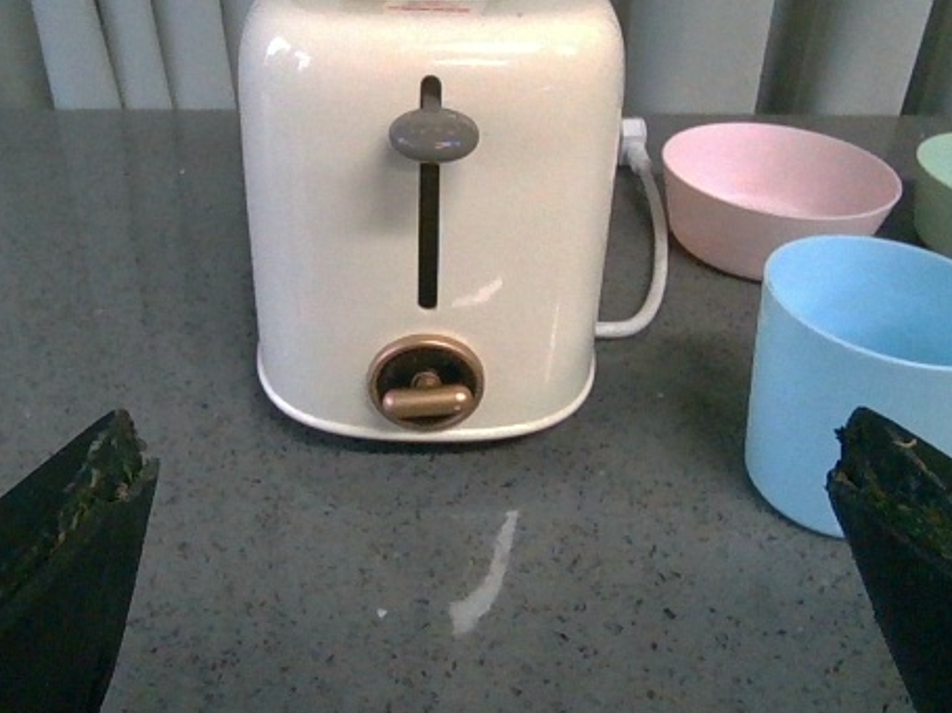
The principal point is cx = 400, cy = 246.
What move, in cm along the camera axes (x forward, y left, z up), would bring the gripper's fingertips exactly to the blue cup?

19.6, -16.6, -0.8

